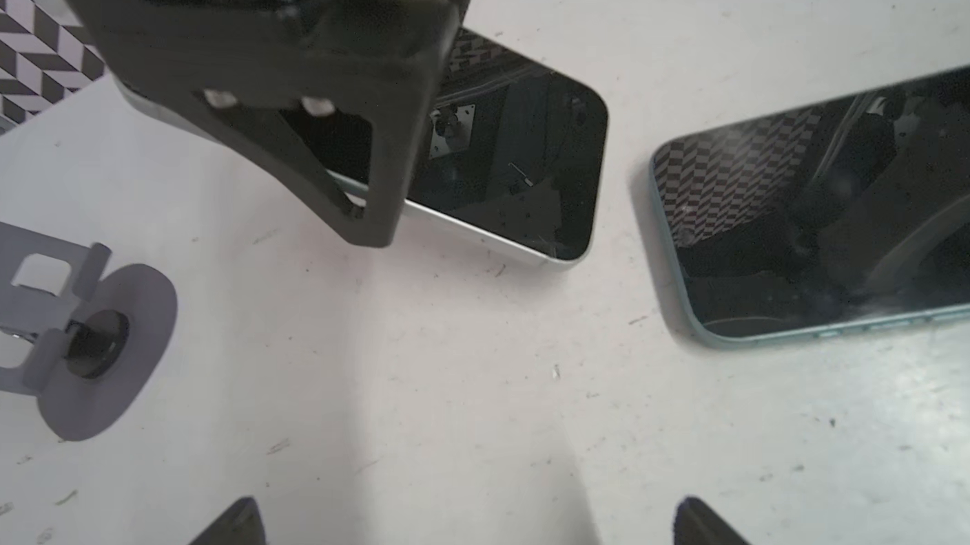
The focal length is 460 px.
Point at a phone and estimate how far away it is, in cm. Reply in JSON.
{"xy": [875, 210], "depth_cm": 13.6}
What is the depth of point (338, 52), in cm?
7.3
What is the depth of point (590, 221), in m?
0.146
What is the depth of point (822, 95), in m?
0.163
